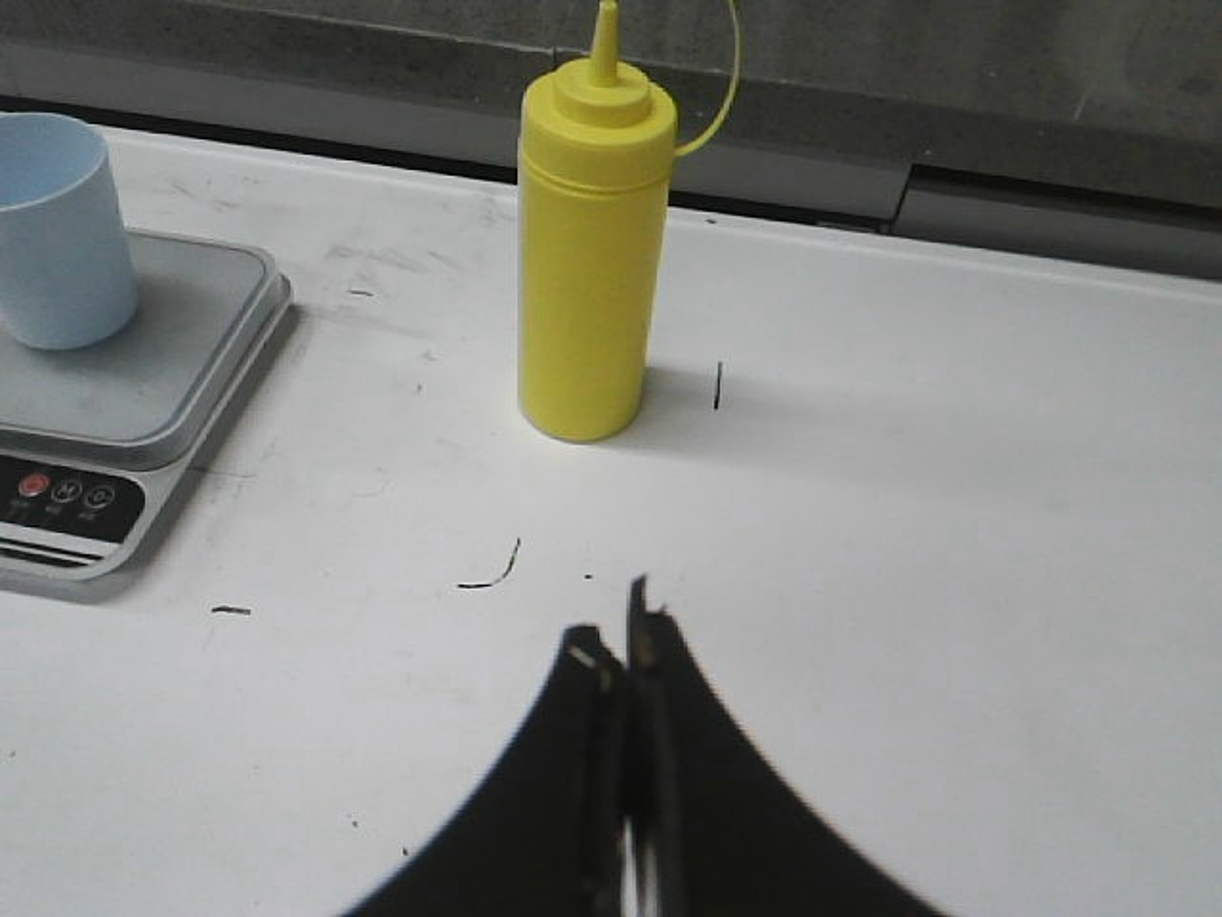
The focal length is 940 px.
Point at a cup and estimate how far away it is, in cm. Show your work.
Position in the image: (65, 258)
Opposite edges: (68, 117), (68, 348)
Apparent span = 348 − 117 = 231 px
Physical span ≈ 10.1 cm
Depth = focal length × physical span ÷ apparent span = 940 × 10.1 ÷ 231 = 41.1 cm
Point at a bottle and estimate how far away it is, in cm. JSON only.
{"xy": [596, 151], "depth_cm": 34.6}
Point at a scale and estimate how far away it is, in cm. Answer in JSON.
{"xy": [107, 421], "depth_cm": 40.9}
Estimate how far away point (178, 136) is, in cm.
63.0
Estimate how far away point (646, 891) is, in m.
0.085
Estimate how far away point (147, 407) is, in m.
0.415
